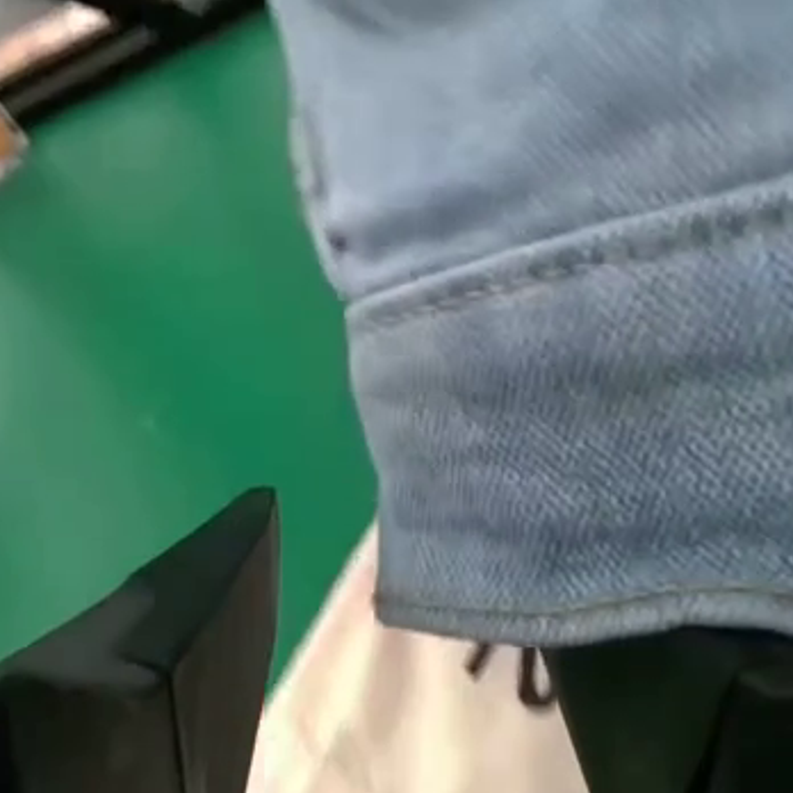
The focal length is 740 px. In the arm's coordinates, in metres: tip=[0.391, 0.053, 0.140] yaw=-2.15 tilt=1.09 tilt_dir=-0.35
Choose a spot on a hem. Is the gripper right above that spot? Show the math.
Hem: at (566, 607)
Going straight down, the gripper lands at: (566, 749)
Offset right in the picture ≈ 0.022 m
Offset up in the picture ≈ -0.020 m (as if seen from straight overhead; perspective puts the point's pixel above the landing spot)
Picture right, in the arm's axes = (cos(yaw), sin(yaw)) = (cos(-2.15), sin(-2.15)) = (-0.547, -0.837)
Picture up, in the arm's axes = (-sin(yaw), cos(yaw)) = (0.837, -0.547)
Move = offset right × picture right + offset up × picture up = 0.022 × (-0.547, -0.837) + (-0.020) × (0.837, -0.547) = (-0.029, -0.007) m
Target = tip + move = (0.391, 0.053) + (-0.029, -0.007) = (0.362, 0.046) m
Length of the move = √((-0.029)² + (-0.007)²) = 0.030 m
Lined up (within 0.02 m)? 0.030 ≥ 0.02, so no
